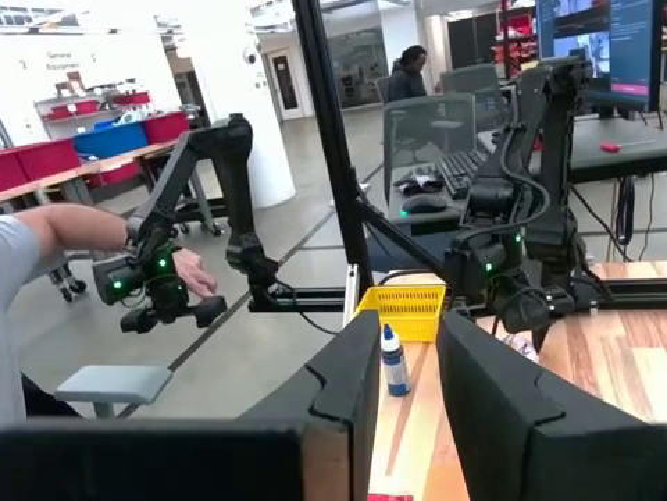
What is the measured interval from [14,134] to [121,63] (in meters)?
1.218

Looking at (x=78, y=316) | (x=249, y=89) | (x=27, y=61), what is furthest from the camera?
(x=27, y=61)

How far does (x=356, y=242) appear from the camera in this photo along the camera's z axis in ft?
2.823

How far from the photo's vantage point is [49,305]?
142.47 inches

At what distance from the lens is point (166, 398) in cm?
224.3

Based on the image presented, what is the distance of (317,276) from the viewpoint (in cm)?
300.6

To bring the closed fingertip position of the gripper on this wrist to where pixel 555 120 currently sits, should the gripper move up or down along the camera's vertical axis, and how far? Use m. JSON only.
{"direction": "up", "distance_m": 0.216}

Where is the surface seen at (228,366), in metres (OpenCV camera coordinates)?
(-0.541, 0.605, 2.383)

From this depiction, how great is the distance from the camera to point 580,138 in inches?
50.23

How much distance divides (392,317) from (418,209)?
0.485 m

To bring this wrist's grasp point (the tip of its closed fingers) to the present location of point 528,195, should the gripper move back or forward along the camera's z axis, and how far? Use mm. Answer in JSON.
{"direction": "forward", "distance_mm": 455}

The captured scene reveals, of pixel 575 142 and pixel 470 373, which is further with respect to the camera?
pixel 575 142

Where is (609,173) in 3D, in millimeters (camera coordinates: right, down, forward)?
(687, -192, 1067)

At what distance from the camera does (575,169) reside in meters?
1.068

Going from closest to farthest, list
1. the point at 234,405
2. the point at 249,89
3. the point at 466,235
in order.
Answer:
the point at 466,235
the point at 234,405
the point at 249,89

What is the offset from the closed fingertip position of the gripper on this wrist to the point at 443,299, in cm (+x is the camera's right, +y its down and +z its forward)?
(17.9, 6.9, 68.1)

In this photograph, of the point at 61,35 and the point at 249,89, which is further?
the point at 61,35

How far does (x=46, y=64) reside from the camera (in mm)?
4468

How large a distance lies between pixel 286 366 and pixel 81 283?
7.279 ft

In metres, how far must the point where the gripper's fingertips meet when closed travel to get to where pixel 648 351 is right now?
0.705

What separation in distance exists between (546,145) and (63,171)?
304.7 centimetres

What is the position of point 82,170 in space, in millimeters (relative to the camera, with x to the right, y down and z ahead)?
(-1568, -502, 2937)

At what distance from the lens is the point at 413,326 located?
774 mm

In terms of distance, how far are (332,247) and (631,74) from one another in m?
2.594

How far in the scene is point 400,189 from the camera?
1.347 metres

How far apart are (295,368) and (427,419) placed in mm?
1712
